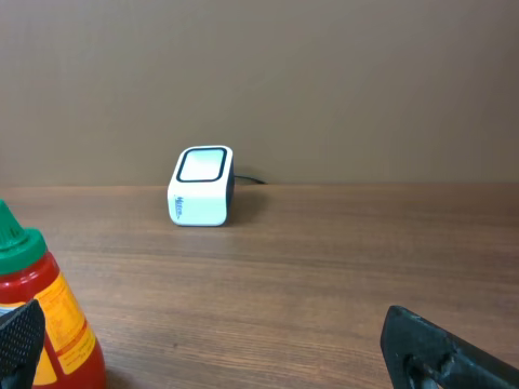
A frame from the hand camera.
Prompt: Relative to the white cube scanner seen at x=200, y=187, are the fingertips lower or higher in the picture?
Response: lower

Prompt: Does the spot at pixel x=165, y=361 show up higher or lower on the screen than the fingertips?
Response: lower

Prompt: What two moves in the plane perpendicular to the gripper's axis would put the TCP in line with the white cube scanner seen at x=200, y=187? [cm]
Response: 2 centimetres to the left / 13 centimetres down

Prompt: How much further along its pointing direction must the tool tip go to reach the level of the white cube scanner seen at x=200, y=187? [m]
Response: 0.40 metres

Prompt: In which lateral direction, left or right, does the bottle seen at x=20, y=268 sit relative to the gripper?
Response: left

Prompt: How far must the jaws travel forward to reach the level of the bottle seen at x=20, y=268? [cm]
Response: 10 centimetres

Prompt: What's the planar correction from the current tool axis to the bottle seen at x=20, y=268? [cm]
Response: 12 centimetres to the left / 6 centimetres down

